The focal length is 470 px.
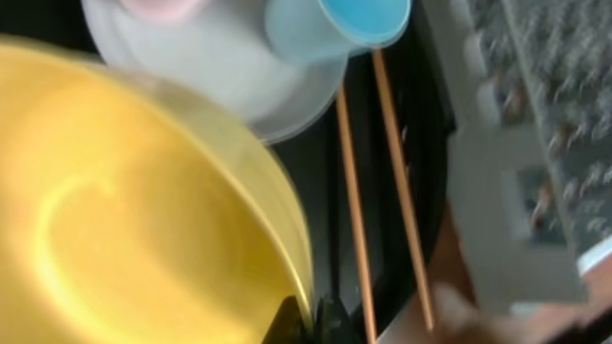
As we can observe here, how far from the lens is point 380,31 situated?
0.29 metres

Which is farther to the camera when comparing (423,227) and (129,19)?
(423,227)

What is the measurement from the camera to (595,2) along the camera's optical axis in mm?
484

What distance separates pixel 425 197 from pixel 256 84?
0.562 ft

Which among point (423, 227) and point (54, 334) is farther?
point (423, 227)

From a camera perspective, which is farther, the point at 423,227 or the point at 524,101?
the point at 423,227

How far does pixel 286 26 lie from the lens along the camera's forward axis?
31.2 centimetres

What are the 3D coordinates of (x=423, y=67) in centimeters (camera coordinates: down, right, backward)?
(-9.1, 10.2, -40.0)

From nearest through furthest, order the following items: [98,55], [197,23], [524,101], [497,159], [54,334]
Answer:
1. [54,334]
2. [98,55]
3. [197,23]
4. [524,101]
5. [497,159]

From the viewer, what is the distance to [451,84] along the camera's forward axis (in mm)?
391

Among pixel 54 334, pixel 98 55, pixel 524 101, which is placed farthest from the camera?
pixel 524 101

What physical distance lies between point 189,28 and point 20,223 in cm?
20.7

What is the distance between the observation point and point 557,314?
0.49 metres

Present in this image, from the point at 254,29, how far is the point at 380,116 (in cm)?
12.6

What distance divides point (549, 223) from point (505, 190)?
0.04m

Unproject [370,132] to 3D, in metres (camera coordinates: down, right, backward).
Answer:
(-0.033, 0.053, -0.385)

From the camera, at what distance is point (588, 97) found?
0.49 meters

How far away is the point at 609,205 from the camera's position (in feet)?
1.64

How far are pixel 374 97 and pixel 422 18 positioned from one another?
85 millimetres

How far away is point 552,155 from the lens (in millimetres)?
340

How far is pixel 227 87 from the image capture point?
326 millimetres

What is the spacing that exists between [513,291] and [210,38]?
12.52 inches

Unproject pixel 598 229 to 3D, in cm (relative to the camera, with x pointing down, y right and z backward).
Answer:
(6.0, 30.7, -48.5)
